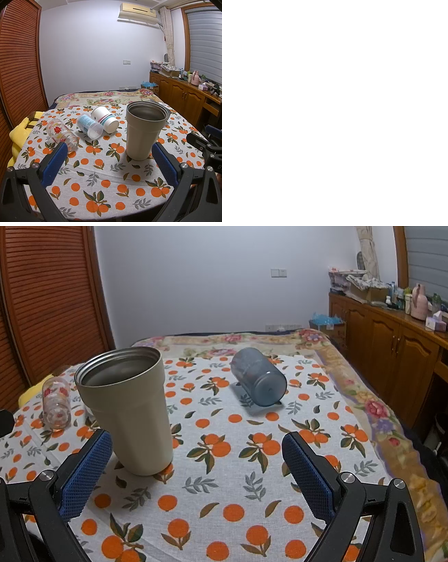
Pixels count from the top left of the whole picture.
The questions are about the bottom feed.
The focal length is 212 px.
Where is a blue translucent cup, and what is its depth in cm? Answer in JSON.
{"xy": [258, 377], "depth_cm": 29.9}
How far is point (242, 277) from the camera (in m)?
2.003
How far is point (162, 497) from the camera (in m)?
0.196
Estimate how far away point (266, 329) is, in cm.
221.5
